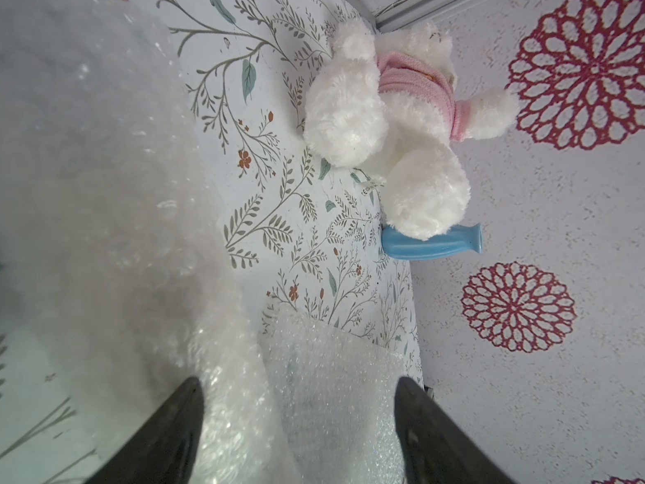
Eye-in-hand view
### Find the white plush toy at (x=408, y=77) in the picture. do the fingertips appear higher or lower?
Lower

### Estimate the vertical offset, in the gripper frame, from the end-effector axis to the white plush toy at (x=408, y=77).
96 mm up

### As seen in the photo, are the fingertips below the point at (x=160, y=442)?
No

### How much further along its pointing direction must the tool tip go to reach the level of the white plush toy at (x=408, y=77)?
About 293 mm

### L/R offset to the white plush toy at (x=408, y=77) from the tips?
121 mm to the right

